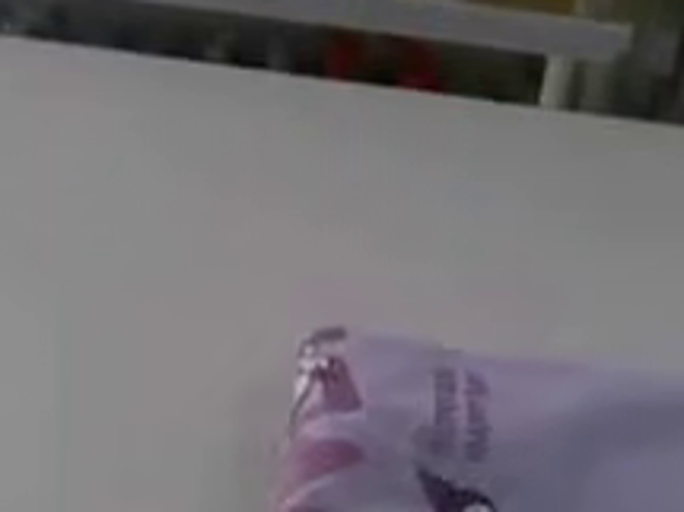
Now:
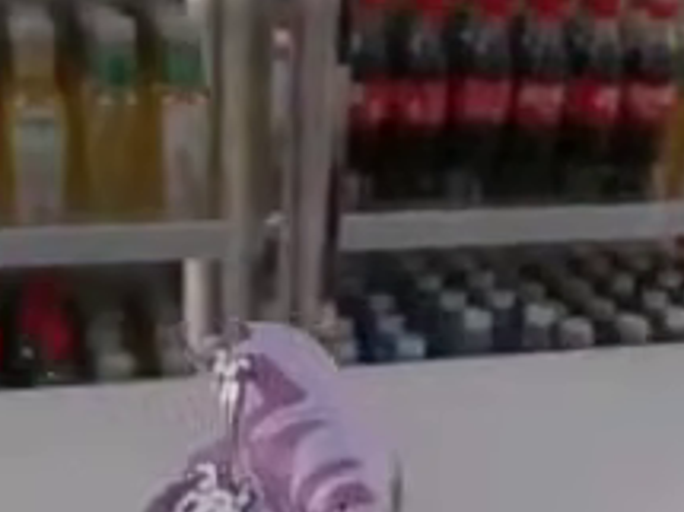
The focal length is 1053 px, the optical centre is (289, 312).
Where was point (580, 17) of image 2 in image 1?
out of view
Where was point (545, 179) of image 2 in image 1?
out of view
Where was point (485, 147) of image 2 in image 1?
out of view
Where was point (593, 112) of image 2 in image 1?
out of view
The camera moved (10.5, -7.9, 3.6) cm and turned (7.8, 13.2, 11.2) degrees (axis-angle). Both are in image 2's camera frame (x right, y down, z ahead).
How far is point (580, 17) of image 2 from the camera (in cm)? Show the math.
In image 1: out of view, so can't triangulate
Depth ≈ 115.9 cm
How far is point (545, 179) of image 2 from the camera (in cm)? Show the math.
In image 1: out of view, so can't triangulate
Depth ≈ 118.2 cm
